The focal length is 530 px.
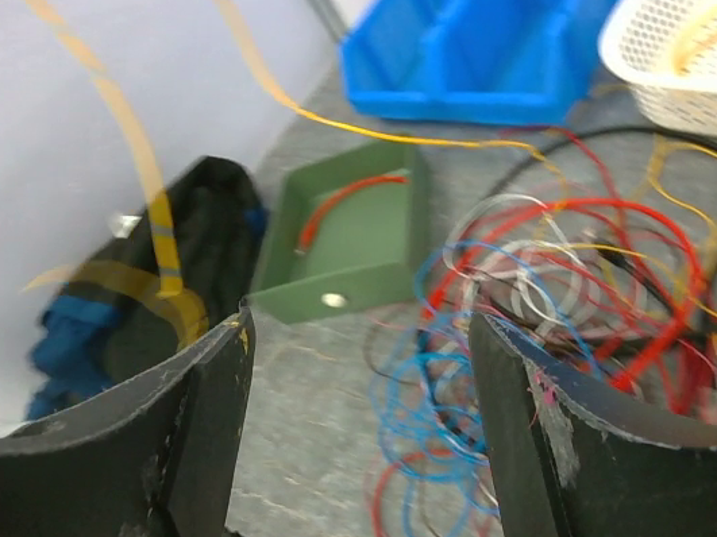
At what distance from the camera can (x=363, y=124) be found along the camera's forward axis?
76.2 cm

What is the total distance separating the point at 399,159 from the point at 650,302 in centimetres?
33.4

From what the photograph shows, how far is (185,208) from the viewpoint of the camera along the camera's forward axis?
0.660m

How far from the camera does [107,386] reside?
0.633 m

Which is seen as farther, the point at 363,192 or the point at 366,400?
the point at 363,192

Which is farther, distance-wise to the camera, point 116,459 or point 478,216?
point 478,216

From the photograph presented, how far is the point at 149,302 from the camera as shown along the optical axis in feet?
2.069

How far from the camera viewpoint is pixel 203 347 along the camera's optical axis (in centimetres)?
11.7

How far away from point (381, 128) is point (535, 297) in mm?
367

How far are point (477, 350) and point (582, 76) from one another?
1.681ft

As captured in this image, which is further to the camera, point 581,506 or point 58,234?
point 58,234

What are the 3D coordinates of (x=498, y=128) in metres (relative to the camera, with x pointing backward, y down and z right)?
(-0.614, -0.165, 0.166)

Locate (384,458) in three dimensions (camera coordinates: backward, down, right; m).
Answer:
(-0.467, 0.166, 0.023)

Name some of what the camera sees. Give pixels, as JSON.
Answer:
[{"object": "cables", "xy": [547, 279]}, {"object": "blurred yellow cable", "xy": [155, 199]}]

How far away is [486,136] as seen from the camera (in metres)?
0.618

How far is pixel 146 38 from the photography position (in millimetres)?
753

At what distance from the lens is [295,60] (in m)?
0.936

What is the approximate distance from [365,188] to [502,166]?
181 millimetres
